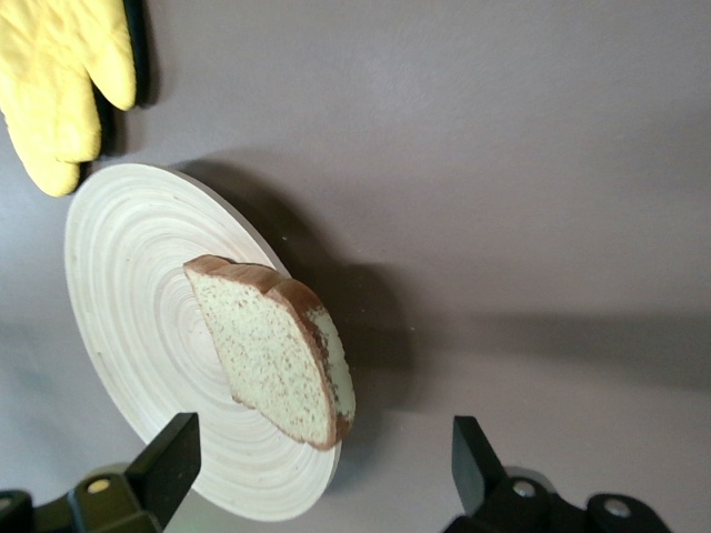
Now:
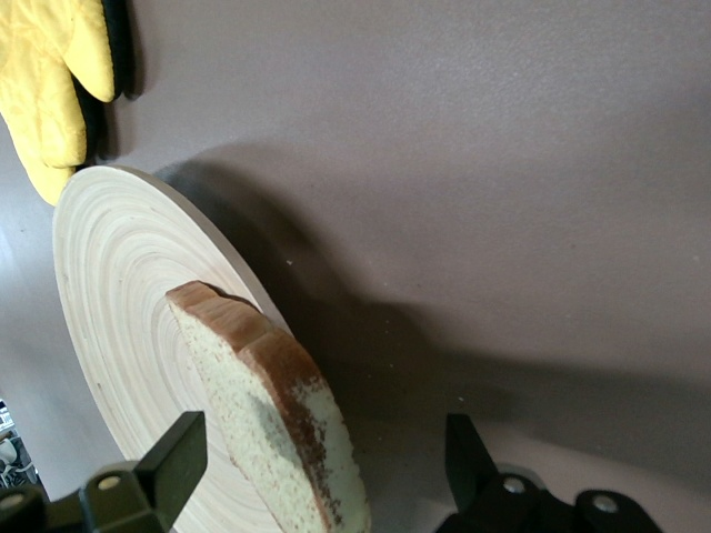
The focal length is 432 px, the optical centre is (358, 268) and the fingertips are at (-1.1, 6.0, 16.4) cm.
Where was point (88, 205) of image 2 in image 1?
[108, 195]
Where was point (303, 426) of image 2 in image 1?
[314, 335]
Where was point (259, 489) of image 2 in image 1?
[264, 409]
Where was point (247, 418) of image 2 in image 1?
[264, 345]
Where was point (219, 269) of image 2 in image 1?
[233, 242]
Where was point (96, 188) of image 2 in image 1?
[120, 180]
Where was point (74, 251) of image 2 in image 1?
[86, 235]
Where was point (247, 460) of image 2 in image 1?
[255, 387]
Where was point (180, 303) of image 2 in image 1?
[201, 270]
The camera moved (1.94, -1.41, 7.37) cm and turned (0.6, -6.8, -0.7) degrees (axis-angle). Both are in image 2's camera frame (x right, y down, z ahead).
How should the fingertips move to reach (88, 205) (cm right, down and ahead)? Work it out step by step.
In image 1: (108, 195)
Lens distortion: small
With the camera's turn undone = (108, 195) rotated by (-0.6, 6.8, 0.7) degrees = (173, 201)
Shift in x = 173 - 88 = 85 px
Pixels from centre = 173 - 358 = -185 px
Depth = (focal length · move right - pixels from centre · move ahead) / shift = (432 · 1.94 - (-185) · 7.37) / 85 = (838.08 - (-1363.45)) / 85 = 2201.53 / 85 = 25.9 cm
Right of the camera ≈ -16.4 cm
Down from the camera ≈ -3.8 cm
Offset = (right, down, depth) - fingertips = (-16.4, -3.8, 25.9) - (-1.1, 6.0, 16.4) = (-15.3, -9.8, 9.5) cm
Between the fingers? no
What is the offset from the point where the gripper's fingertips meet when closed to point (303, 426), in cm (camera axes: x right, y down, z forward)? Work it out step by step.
In image 1: (314, 335)
Lens distortion: small
With the camera's turn undone = (314, 335) rotated by (-0.6, 6.8, 0.7) degrees = (365, 339)
Shift in y = 339 - 426 = -87 px
Pixels from centre = 339 - 268 = 71 px
Depth = (focal length · move down - pixels from centre · move ahead) / shift = (432 · (-1.41) - 71 · 7.37) / (-87) = (-609.12 - 523.27) / (-87) = -1132.39 / (-87) = 13.0 cm
Right of the camera = (x - centre x) · depth / focal length = (303 - 358) · 13.0 / 432 = -1.7 cm
Down from the camera = (y - centre y) · depth / focal length = (426 - 268) · 13.0 / 432 = 4.8 cm
Offset = (right, down, depth) - fingertips = (-1.7, 4.8, 13.0) - (-1.1, 6.0, 16.4) = (-0.6, -1.2, -3.4) cm
Between the fingers? maybe
